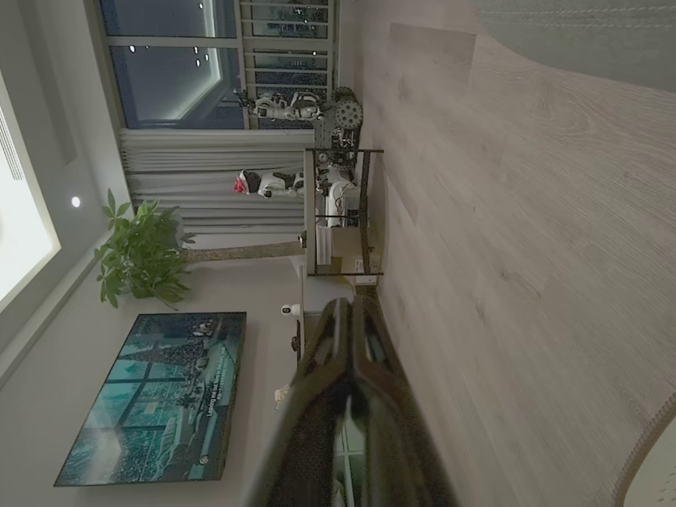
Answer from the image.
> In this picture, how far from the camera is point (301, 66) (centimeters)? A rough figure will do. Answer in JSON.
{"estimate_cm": 363}
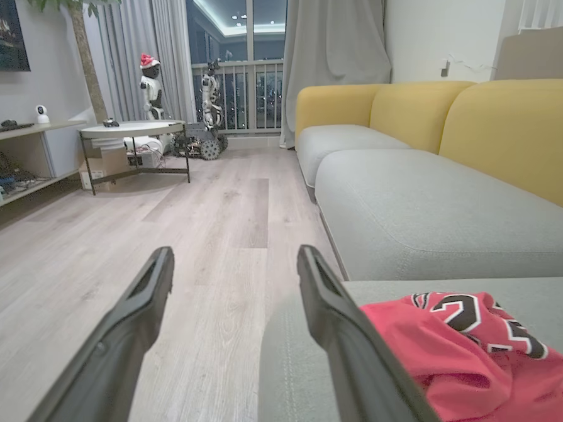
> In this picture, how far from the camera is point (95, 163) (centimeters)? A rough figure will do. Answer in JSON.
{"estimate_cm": 209}
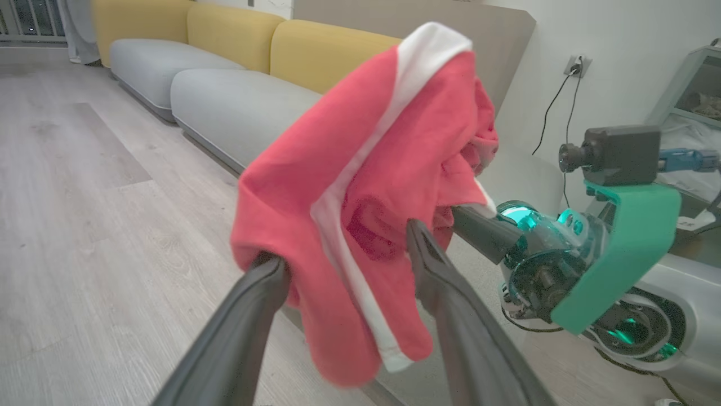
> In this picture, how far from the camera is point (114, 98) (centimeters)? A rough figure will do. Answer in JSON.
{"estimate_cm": 182}
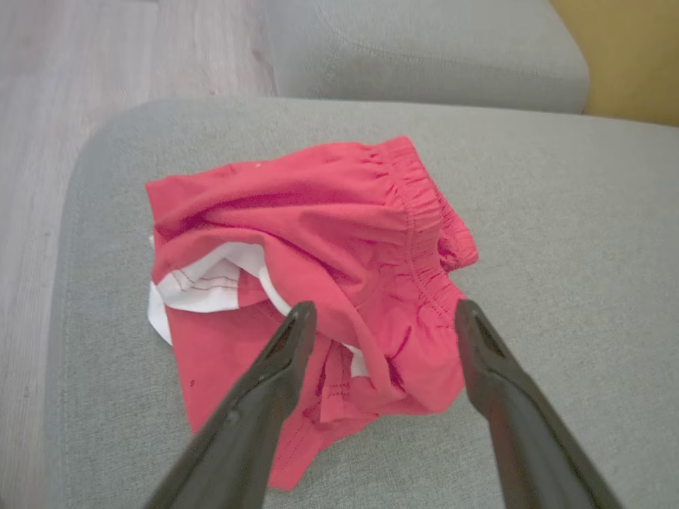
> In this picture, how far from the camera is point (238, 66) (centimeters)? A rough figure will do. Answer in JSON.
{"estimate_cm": 99}
